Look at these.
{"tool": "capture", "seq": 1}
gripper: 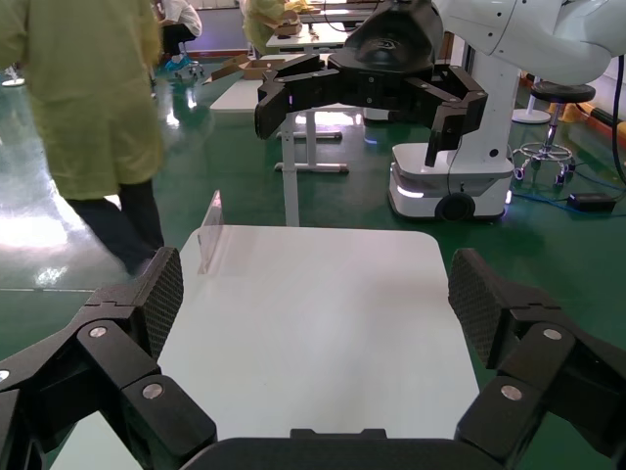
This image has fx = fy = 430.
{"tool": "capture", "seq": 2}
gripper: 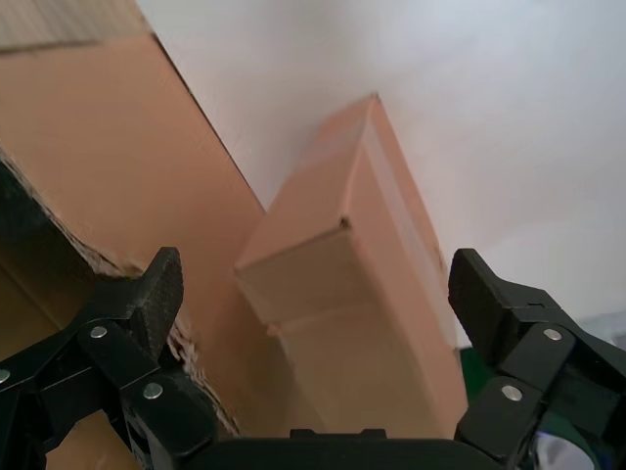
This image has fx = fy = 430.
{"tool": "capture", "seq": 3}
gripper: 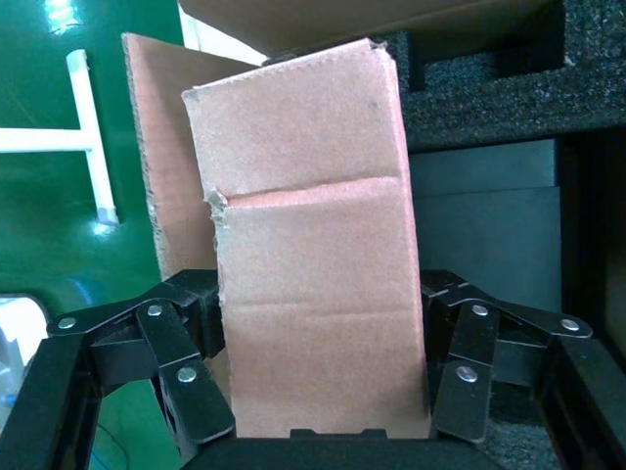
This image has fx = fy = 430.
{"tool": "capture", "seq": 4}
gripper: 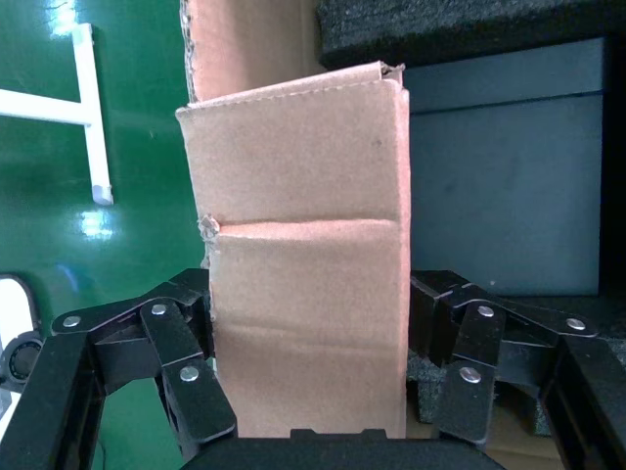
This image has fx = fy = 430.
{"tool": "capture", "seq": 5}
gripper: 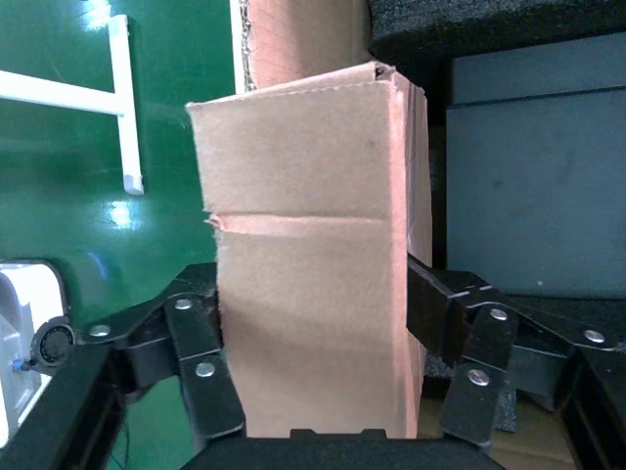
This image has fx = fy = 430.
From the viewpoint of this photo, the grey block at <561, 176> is 15 inches away.
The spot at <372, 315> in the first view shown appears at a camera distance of 31 inches.
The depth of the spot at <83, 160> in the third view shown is 55 inches.
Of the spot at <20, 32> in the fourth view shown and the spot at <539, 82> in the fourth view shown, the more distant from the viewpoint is the spot at <20, 32> in the fourth view shown.
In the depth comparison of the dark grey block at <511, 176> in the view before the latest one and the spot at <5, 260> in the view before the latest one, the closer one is the dark grey block at <511, 176> in the view before the latest one.
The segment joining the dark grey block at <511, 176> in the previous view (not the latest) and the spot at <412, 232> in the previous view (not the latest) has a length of 4 inches.
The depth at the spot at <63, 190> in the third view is 58 inches.
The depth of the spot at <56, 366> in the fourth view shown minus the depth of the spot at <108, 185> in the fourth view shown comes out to -50 inches.
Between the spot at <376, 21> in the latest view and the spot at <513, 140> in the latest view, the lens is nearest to the spot at <376, 21> in the latest view.
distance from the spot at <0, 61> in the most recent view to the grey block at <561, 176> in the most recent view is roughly 76 inches
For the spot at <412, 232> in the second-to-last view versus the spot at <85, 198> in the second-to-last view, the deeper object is the spot at <85, 198> in the second-to-last view.
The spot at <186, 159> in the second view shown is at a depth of 14 inches.
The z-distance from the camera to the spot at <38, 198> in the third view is 60 inches.
